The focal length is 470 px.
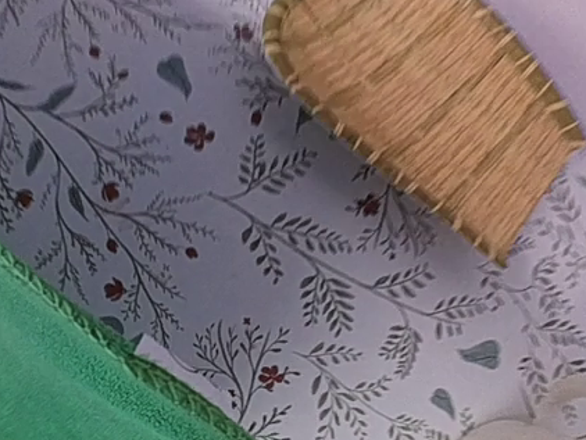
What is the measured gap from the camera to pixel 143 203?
0.835 ft

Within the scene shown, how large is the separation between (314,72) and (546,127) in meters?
0.16

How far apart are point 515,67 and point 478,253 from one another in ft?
0.43

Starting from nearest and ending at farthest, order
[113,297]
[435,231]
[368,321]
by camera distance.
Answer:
1. [113,297]
2. [368,321]
3. [435,231]

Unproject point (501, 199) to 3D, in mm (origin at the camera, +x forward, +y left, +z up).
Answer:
(269, -127, 13)

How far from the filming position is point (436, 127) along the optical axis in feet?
0.94

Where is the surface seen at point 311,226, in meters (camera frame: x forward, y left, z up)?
(0.268, -0.011, -0.004)

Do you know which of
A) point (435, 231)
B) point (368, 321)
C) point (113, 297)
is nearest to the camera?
point (113, 297)

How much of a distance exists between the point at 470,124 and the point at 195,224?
18.4cm

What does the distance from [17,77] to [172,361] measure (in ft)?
0.67

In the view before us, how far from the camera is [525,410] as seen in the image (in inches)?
10.43

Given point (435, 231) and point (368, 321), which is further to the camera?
point (435, 231)

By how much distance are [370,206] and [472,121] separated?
93 millimetres

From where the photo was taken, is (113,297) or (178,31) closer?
(113,297)

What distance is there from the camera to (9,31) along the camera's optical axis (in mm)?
265

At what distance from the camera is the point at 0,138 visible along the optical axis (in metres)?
0.25

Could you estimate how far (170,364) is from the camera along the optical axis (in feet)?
0.78

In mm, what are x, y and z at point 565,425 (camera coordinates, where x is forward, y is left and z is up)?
(267, -189, -138)

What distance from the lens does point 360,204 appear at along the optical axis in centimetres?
27.7

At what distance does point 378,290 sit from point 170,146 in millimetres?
146

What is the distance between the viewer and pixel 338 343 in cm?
25.5

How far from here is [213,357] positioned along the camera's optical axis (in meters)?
0.24

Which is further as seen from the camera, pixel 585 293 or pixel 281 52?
pixel 585 293
